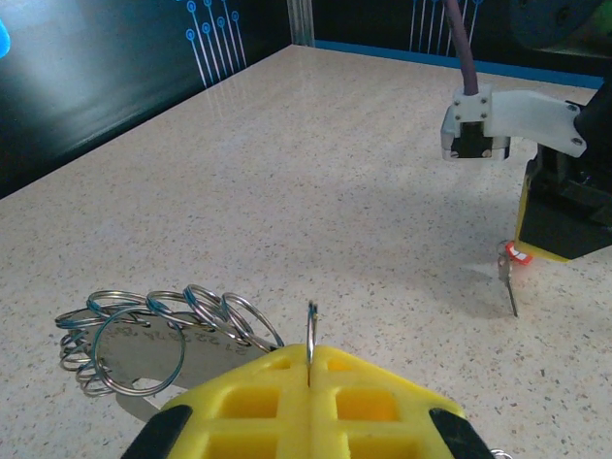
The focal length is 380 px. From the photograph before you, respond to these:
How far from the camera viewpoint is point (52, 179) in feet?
1.661

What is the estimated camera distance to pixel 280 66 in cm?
72.4

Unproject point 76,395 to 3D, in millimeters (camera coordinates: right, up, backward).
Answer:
(-172, -124, -279)

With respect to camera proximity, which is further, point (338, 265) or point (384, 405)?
point (338, 265)

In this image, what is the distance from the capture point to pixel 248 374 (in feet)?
0.245

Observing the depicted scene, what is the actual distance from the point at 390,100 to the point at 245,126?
22.2 centimetres

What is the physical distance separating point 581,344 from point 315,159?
32.6 centimetres

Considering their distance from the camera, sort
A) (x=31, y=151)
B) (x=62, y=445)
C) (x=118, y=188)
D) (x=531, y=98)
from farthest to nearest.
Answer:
(x=31, y=151) > (x=118, y=188) > (x=62, y=445) > (x=531, y=98)

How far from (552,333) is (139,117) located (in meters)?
0.629

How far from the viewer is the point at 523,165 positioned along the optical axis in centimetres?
42.4

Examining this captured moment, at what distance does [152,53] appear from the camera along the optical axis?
60.0 centimetres

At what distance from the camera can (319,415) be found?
0.201 ft

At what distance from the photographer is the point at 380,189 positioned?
1.372 feet

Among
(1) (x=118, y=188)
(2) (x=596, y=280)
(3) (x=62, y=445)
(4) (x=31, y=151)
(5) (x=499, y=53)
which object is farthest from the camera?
(5) (x=499, y=53)

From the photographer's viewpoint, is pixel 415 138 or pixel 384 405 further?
pixel 415 138

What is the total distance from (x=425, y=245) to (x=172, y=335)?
28.3cm

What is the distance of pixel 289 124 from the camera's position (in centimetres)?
54.8

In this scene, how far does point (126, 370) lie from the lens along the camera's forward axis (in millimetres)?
129

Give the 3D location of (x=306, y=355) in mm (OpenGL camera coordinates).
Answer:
(0, -28, -83)

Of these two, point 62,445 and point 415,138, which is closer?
point 62,445

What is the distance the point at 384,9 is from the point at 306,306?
2.112ft

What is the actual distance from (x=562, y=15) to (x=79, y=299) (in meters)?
0.399

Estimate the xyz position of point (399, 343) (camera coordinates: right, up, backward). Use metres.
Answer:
(0.070, -0.085, -0.284)
